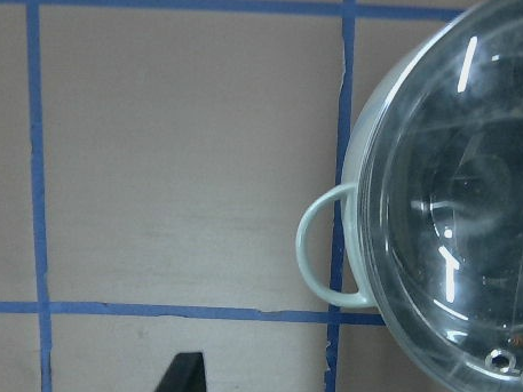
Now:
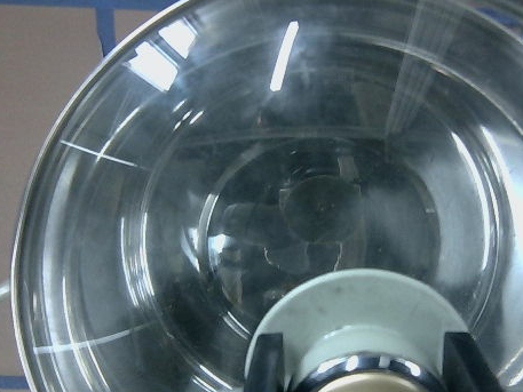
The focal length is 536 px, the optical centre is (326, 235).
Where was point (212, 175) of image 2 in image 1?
[444, 132]
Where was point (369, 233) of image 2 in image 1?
out of view
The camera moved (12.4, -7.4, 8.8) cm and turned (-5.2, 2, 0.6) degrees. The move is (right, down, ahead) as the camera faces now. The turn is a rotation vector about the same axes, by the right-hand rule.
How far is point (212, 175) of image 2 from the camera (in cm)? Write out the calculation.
In image 1: (444, 132)
Lens distortion: small
With the camera's turn undone = (444, 132) rotated by (5.2, -2, -0.6) degrees = (426, 80)
Disparity in x = 426 - 212 = 214 px
Pixels from centre = 426 - 326 = 100 px
Depth = (focal length × move right - pixels from centre × move ahead) / disparity = (536 × 12.4 - 100 × 8.8) / 214 = (6646.4 - 880) / 214 = 5766.4 / 214 = 26.9 cm
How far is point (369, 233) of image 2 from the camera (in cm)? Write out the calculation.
In image 1: out of view, so can't triangulate
Estimated depth ≈ 29.4 cm
